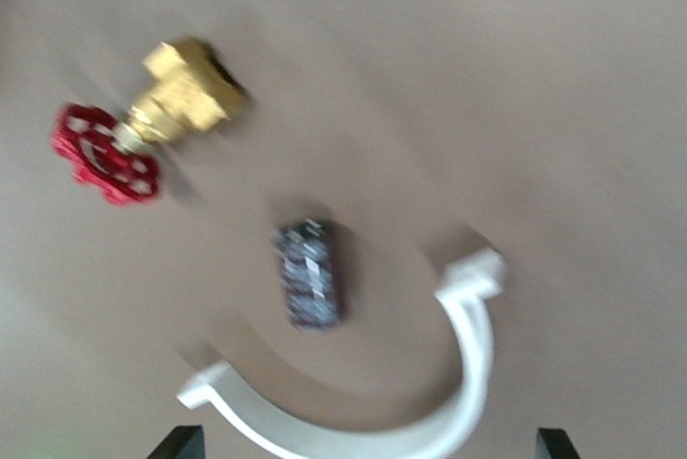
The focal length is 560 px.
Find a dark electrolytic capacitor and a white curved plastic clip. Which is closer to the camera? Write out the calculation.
Dark electrolytic capacitor: pixel (305, 243), depth ≈ 25.1 cm
White curved plastic clip: pixel (402, 451), depth ≈ 30.2 cm
Comparison: 25.1 < 30.2
Closer: dark electrolytic capacitor
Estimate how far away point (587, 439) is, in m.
0.293
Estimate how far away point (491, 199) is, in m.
0.244
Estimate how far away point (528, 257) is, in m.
0.252
